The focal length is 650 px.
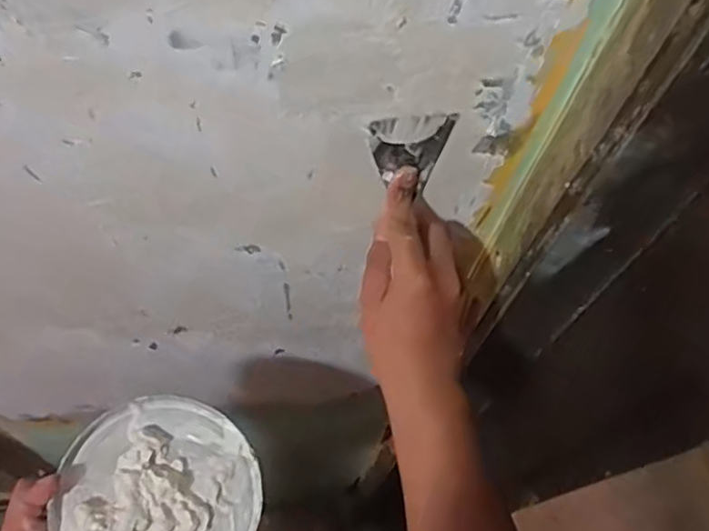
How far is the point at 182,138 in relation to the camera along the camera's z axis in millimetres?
400

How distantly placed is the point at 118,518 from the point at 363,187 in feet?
0.950

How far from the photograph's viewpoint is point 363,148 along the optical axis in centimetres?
42.7

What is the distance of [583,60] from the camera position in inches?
14.90

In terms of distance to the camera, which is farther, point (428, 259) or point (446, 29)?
point (428, 259)

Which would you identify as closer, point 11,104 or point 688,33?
point 688,33

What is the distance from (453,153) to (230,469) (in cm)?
28.9

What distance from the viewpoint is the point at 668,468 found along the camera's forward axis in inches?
18.97

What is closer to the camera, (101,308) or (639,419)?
(639,419)

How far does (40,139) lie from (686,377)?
45.5cm

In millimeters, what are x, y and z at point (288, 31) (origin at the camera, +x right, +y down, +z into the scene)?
(-34, -121, 338)

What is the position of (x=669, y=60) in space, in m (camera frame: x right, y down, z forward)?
(0.150, -0.098, 0.322)

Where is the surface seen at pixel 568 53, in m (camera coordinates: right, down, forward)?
(0.119, -0.119, 0.375)

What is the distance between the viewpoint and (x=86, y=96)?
36.3 cm

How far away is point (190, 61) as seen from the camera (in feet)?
1.144

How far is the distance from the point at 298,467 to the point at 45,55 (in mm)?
1452

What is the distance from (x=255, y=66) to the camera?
35.6 cm

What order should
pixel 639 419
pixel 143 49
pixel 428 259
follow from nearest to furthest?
pixel 143 49
pixel 428 259
pixel 639 419

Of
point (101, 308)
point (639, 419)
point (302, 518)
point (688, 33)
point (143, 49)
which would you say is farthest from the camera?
point (302, 518)

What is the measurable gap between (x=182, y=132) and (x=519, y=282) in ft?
0.936

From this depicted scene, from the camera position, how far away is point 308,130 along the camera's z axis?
40.9 cm

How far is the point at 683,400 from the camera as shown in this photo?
472 mm
